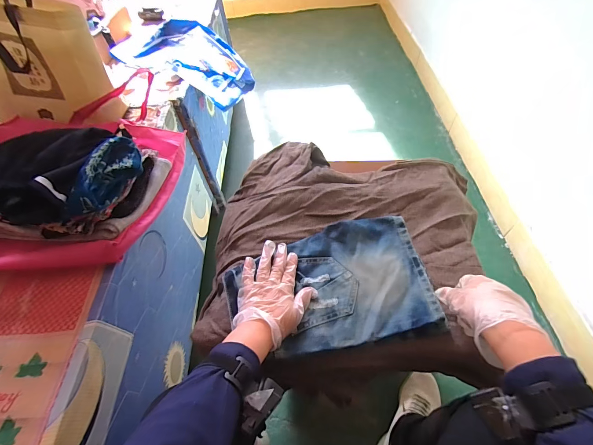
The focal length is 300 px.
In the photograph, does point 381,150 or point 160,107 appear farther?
point 381,150

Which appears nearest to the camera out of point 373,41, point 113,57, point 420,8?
point 113,57

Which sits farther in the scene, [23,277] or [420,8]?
[420,8]

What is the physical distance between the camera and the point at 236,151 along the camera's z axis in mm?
1419

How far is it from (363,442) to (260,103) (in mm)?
1576

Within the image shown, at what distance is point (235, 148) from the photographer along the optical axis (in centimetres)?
142.7

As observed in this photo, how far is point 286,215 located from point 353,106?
123.4 centimetres

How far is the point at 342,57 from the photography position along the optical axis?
1.944m

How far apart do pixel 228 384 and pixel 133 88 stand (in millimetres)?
839

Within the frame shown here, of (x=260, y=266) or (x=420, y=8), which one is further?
(x=420, y=8)

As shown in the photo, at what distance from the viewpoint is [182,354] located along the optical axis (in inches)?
29.20

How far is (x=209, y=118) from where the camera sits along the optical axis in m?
1.093

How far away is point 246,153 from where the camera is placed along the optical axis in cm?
143.0

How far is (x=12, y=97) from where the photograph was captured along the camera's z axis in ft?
2.358

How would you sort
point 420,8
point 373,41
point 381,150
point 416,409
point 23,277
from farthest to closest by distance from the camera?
point 373,41 → point 420,8 → point 381,150 → point 416,409 → point 23,277

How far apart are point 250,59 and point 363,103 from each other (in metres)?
0.835

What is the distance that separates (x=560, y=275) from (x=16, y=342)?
123.8 centimetres

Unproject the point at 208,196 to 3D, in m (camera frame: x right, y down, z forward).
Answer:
(-0.323, -0.095, 1.096)

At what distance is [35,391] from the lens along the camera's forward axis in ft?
1.374

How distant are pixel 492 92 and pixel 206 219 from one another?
1.161m

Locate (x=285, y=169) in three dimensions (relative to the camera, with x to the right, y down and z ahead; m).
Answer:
(-0.026, -0.126, 0.712)

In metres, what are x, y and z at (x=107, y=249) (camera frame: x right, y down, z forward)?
(-0.316, 0.046, 0.498)

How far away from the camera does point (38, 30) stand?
595 mm
